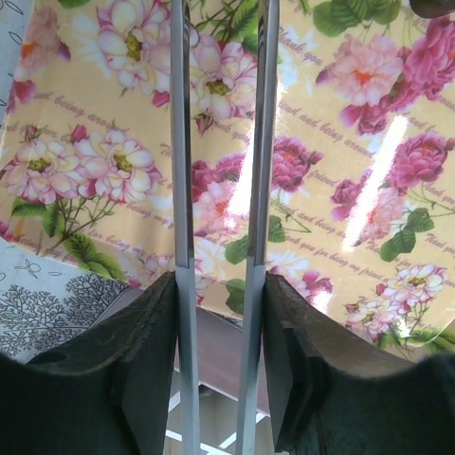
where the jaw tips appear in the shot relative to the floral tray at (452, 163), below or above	Below.
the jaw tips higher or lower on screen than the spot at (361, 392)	Higher.
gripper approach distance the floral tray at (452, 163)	8.0 centimeters.
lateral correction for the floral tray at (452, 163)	Right.
